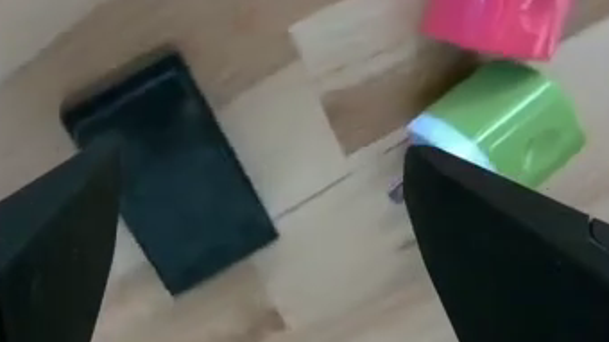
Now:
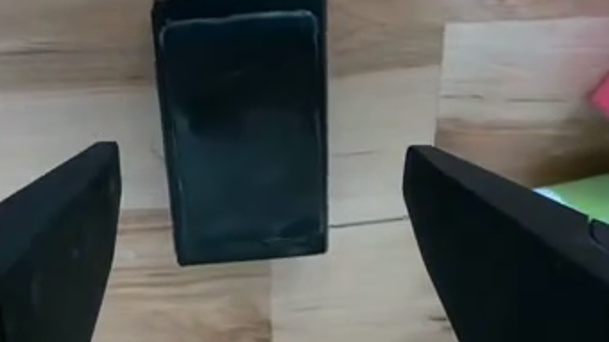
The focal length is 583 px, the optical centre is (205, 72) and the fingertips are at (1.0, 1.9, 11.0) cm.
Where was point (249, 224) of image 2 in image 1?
[212, 241]
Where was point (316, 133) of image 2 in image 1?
[224, 155]
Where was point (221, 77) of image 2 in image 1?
[134, 147]
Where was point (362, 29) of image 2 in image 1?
[229, 60]
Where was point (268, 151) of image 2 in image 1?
[195, 183]
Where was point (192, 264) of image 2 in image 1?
[183, 291]
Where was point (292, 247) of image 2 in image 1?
[253, 242]
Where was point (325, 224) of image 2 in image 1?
[268, 215]
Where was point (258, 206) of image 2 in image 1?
[210, 224]
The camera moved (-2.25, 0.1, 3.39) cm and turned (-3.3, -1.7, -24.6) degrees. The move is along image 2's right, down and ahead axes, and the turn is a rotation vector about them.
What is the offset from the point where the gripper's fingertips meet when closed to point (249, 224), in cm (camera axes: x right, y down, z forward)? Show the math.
Match in image 1: (212, 241)
Lens distortion: small
Corrected for the turn = (212, 241) rotated by (3.3, 1.7, 24.6) degrees = (166, 197)
Shift in x = 166 - 249 = -83 px
Pixels from centre = 166 - 205 = -39 px
Depth = (focal length · move right - pixels from centre · move ahead) / shift = (583 · (-2.25) - (-39) · 3.39) / (-83) = (-1311.75 - (-132.21)) / (-83) = -1179.54 / (-83) = 14.2 cm
Right of the camera = (x - centre x) · depth / focal length = (249 - 205) · 14.2 / 583 = 1.1 cm
Down from the camera = (y - centre y) · depth / focal length = (224 - 72) · 14.2 / 583 = 3.7 cm
Offset = (right, down, depth) - fingertips = (1.1, 3.7, 14.2) - (1.0, 1.9, 11.0) = (0.1, 1.8, 3.2) cm
Between the fingers? no
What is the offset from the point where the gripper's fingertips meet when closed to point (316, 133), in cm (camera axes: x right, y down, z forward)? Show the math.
Match in image 1: (224, 155)
Lens distortion: small
Corrected for the turn = (224, 155) rotated by (3.3, 1.7, 24.6) degrees = (212, 126)
Shift in x = 212 - 316 = -104 px
Pixels from centre = 212 - 205 = 7 px
Depth = (focal length · move right - pixels from centre · move ahead) / shift = (583 · (-2.25) - 7 · 3.39) / (-104) = (-1311.75 - 23.73) / (-104) = -1335.48 / (-104) = 12.8 cm
Right of the camera = (x - centre x) · depth / focal length = (316 - 205) · 12.8 / 583 = 2.4 cm
Down from the camera = (y - centre y) · depth / focal length = (133 - 72) · 12.8 / 583 = 1.3 cm
Offset = (right, down, depth) - fingertips = (2.4, 1.3, 12.8) - (1.0, 1.9, 11.0) = (1.4, -0.6, 1.8) cm
Between the fingers? no
